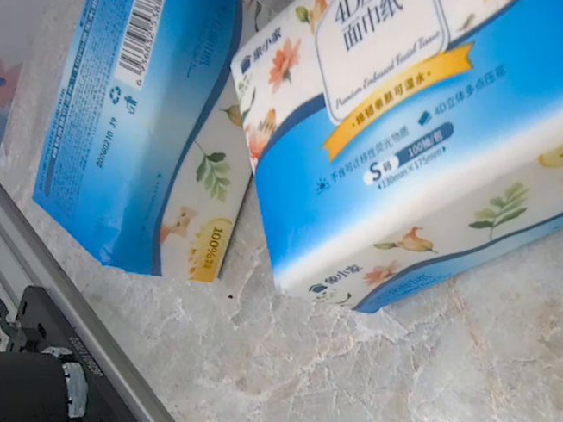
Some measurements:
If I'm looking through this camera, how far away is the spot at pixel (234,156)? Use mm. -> 318 mm.
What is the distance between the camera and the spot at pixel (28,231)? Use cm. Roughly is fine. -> It's 54 cm away.
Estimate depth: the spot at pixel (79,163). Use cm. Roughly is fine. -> Approximately 33 cm.
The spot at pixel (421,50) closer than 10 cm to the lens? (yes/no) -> no
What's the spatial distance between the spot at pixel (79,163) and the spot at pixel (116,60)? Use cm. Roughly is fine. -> That's roughly 5 cm.
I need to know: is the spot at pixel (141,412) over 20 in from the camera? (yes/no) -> no
